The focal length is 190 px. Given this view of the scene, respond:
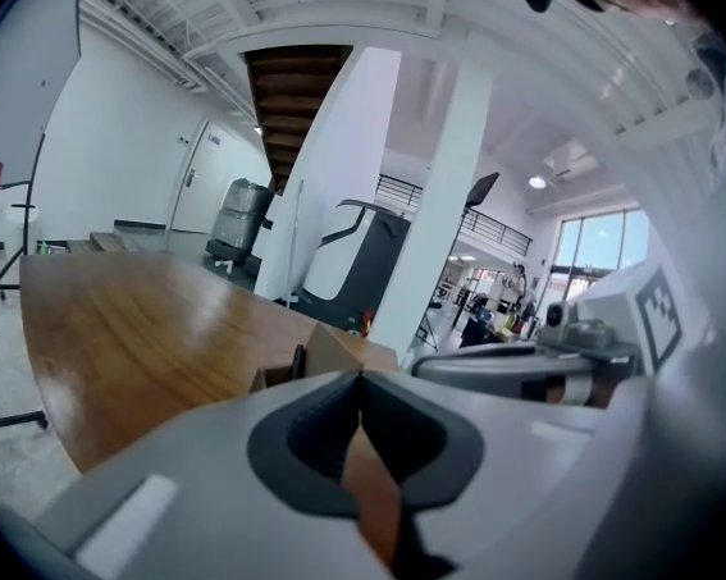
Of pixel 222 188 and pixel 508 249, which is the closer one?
pixel 222 188

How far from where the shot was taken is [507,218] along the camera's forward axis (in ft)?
19.198

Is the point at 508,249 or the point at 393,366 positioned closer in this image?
the point at 393,366

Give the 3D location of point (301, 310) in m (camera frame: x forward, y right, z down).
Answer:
(1.407, -0.460, 0.158)

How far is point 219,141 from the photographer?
2.399m

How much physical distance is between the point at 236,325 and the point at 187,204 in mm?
3755

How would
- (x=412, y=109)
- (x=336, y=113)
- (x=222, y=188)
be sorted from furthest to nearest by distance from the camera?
(x=412, y=109), (x=222, y=188), (x=336, y=113)

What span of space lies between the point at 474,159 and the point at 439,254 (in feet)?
1.776

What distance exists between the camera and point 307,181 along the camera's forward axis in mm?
1175

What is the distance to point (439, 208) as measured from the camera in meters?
0.861

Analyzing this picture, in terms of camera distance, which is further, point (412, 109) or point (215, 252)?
point (412, 109)

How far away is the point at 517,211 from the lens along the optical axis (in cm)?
573.0

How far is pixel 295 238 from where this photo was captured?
1.185 metres

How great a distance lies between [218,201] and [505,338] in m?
4.700

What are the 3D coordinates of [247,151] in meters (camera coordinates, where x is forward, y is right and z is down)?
(3.159, -2.471, -2.968)

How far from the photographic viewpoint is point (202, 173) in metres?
2.438

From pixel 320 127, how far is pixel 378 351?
4.633 feet

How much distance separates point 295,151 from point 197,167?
1880 mm

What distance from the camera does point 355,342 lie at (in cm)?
56.8

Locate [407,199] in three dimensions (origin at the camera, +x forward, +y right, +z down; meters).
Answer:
(6.162, 1.573, -3.114)

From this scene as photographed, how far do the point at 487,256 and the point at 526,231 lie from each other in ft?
6.237

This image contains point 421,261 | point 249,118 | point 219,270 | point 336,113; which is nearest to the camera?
point 421,261

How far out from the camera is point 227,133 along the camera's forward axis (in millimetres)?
2453
